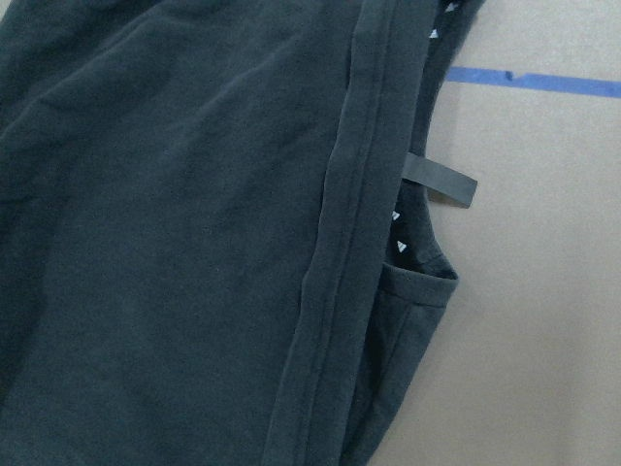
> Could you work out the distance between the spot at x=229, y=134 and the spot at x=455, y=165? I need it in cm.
13.5
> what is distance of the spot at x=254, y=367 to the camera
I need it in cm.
24.0
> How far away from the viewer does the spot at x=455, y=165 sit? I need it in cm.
25.3
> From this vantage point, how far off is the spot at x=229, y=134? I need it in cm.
27.4
